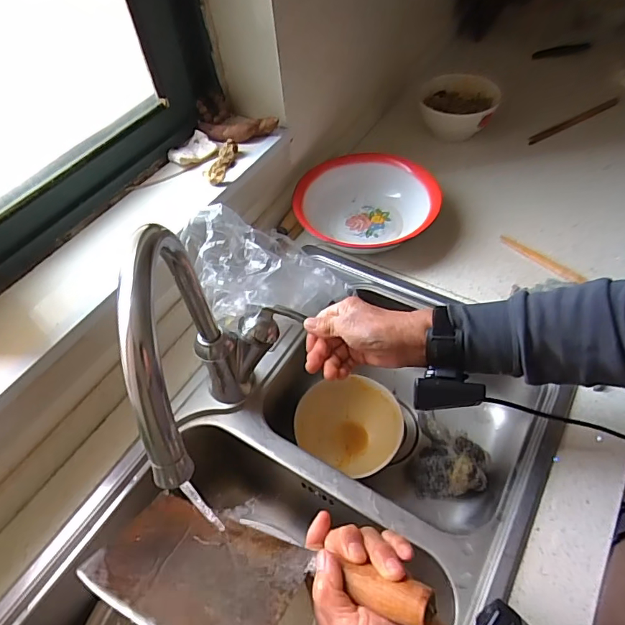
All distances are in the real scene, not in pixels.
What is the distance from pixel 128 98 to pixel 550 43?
876mm

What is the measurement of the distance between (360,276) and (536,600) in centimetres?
45.6

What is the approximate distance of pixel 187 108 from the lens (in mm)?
724

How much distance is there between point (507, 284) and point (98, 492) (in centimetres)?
61.2

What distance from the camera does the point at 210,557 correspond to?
0.426 m

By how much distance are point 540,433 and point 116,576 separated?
46.8 cm

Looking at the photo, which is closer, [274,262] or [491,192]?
[274,262]

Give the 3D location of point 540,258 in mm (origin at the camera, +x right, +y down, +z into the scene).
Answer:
(340, -81, 700)

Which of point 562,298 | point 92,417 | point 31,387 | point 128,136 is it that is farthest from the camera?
point 128,136

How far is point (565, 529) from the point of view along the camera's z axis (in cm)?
48.8

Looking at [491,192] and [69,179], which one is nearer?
[69,179]

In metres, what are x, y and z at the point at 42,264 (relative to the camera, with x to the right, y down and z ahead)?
(-0.346, -0.062, 0.600)

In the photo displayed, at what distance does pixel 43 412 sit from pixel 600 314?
23.23 inches

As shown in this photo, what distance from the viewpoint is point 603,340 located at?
0.400m

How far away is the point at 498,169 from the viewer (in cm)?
83.6

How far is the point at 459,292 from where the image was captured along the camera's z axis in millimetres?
689

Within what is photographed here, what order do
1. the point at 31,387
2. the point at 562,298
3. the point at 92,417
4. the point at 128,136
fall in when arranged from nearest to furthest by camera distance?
the point at 562,298 < the point at 31,387 < the point at 92,417 < the point at 128,136

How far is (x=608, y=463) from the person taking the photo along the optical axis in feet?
1.695

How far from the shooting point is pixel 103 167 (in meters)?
0.648

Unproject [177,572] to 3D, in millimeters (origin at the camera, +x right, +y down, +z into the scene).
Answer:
(-120, 232, 417)

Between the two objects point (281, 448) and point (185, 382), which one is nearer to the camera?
point (281, 448)

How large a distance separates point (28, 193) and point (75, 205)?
0.192ft

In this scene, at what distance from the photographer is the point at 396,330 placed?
48.7cm
